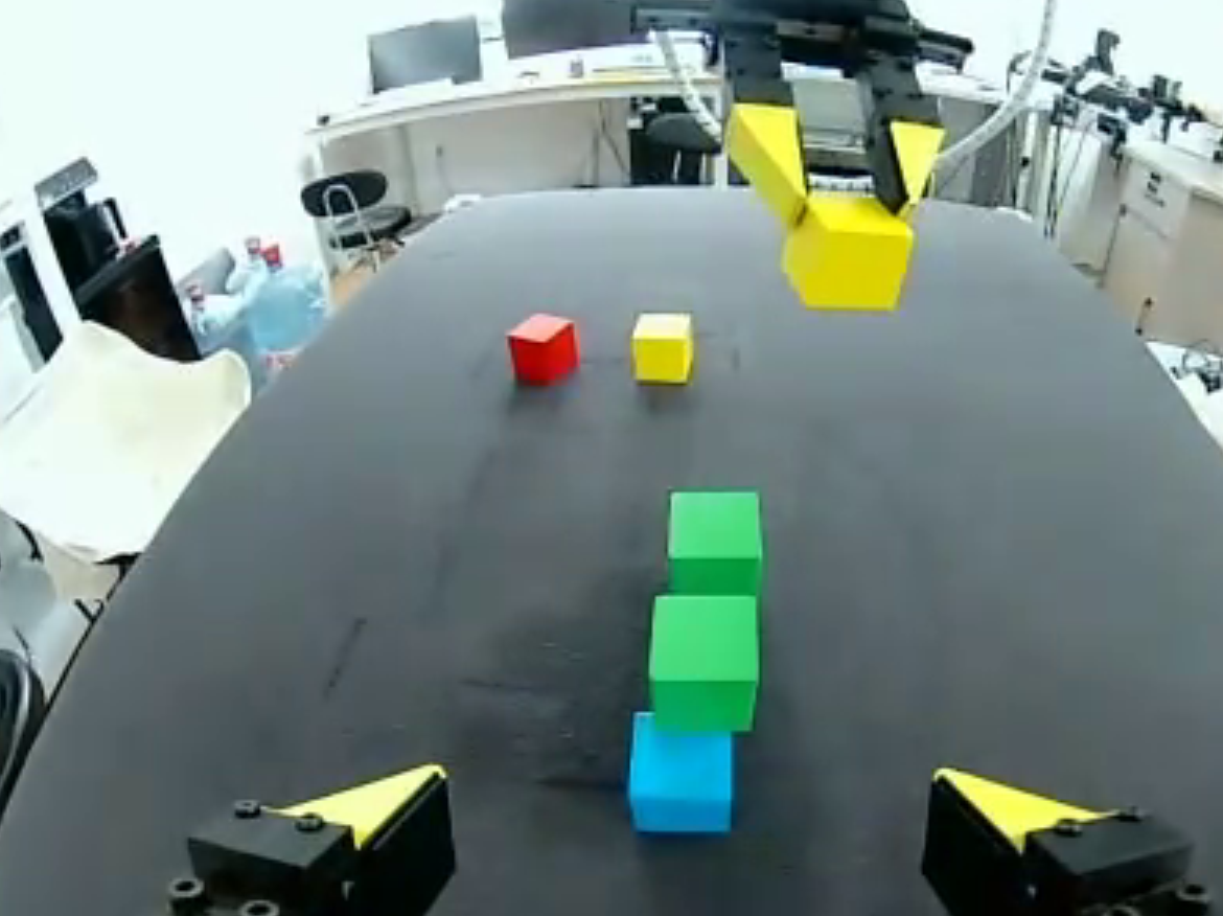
**To head to the blue cube @ (678, 773), should the green cube @ (707, 635) move down or up in the image?
A. down
B. up**
A. down

**With respect to the camera, is the green cube @ (707, 635) moved farther or closer when it's brought to the yellow cube @ (666, 349)?
A. farther
B. closer**
A. farther

**To get to the blue cube @ (678, 773), which way along the depth axis does the yellow cube @ (666, 349) move, closer to the camera or farther from it?
A. closer
B. farther**
A. closer

**Robot gripper fingers open to 14mm: is the green cube @ (707, 635) too wide to fit between them?
A. No
B. Yes**
B. Yes

**Assess: is the blue cube @ (678, 773) narrow enough for a finger spread of 40mm?
A. No
B. Yes**
B. Yes

